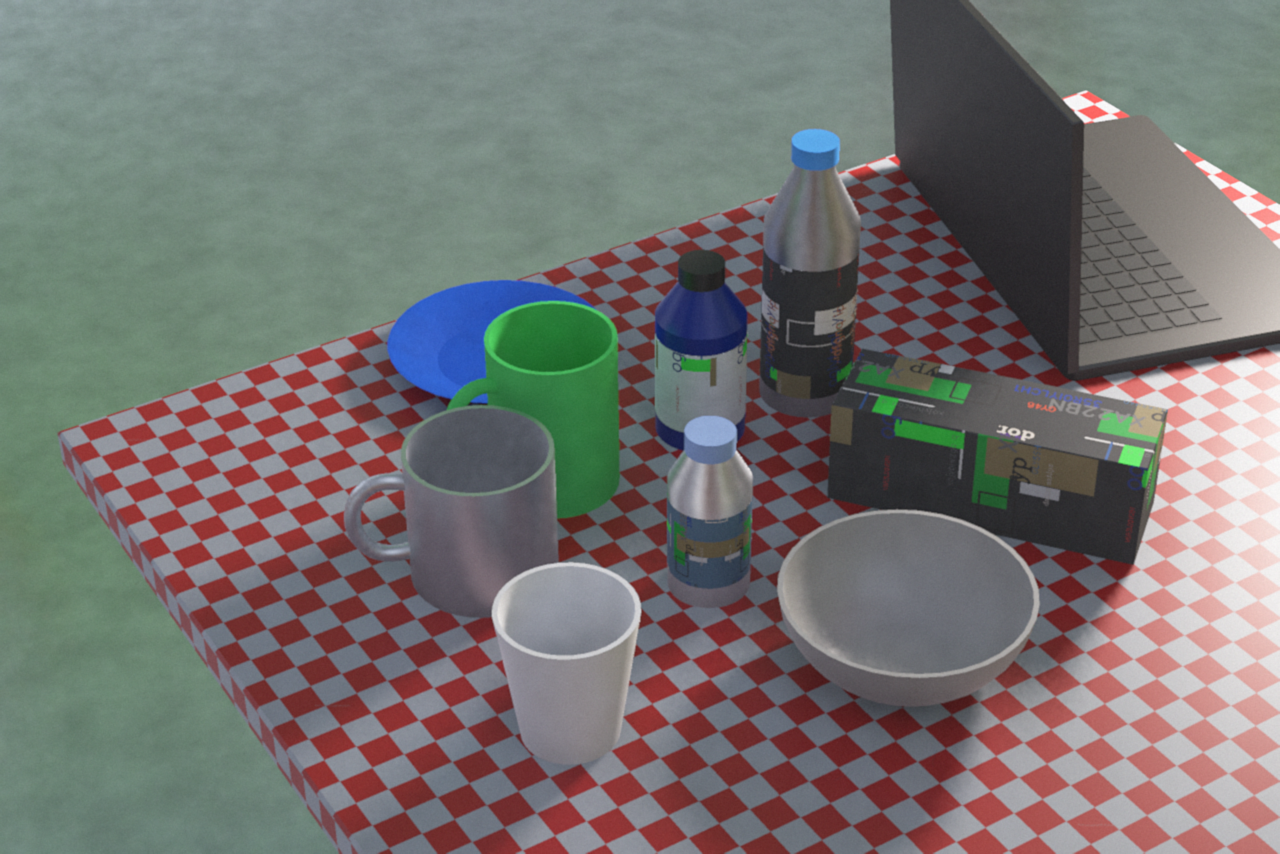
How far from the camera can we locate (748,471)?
1349 millimetres

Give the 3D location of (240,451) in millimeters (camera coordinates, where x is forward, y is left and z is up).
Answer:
(1509, 261, -16)

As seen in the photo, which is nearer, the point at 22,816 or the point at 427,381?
the point at 427,381

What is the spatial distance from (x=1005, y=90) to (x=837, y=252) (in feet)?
0.591

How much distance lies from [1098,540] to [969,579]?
10.0 cm

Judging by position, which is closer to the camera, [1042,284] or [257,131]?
[1042,284]

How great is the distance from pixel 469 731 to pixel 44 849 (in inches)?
38.84

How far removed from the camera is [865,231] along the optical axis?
172.7 cm

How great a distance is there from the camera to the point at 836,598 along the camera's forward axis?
1359 millimetres

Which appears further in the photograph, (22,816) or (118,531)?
(22,816)

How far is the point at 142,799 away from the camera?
86.24 inches

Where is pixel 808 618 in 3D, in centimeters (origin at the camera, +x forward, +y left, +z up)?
(133.9, -9.8, -11.1)

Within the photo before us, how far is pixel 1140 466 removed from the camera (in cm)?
136.5

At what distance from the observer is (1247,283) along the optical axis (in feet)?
5.388

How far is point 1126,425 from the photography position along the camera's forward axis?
139.9cm

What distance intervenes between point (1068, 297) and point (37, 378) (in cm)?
159.7

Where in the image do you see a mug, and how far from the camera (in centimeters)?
(469, 527), 133.2 centimeters

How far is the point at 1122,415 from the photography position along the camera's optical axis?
140.7cm
